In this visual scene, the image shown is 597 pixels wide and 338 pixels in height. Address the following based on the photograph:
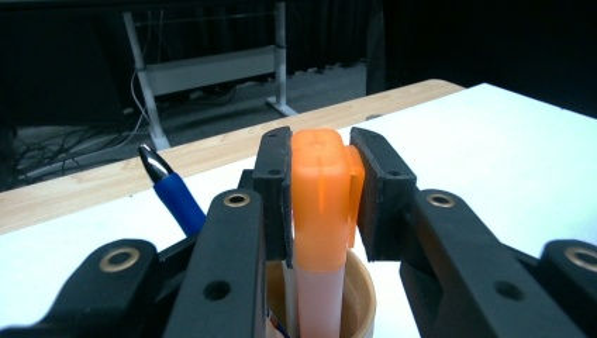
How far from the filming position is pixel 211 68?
164.2cm

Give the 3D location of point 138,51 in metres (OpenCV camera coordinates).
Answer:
(-0.716, -0.529, 1.361)

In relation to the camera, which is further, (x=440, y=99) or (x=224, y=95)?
(x=224, y=95)

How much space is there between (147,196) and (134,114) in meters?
1.672

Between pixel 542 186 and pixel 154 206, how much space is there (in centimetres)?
38.6

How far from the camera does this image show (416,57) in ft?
4.147

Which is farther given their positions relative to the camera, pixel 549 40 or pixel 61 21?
pixel 61 21

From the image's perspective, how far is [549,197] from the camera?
29.9 cm

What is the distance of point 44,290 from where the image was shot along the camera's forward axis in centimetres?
21.0

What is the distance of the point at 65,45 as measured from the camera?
135.1cm

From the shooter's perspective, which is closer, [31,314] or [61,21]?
[31,314]

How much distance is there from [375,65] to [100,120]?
55.61 inches

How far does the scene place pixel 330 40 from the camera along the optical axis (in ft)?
8.010

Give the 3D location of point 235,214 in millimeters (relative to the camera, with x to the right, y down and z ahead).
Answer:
(-14, 10, 70)

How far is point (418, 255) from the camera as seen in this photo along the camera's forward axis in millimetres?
77

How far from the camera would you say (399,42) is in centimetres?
129.8

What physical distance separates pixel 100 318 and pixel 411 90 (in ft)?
1.933

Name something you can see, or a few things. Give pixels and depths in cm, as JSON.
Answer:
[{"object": "blue pen", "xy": [172, 193], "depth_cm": 11.6}]
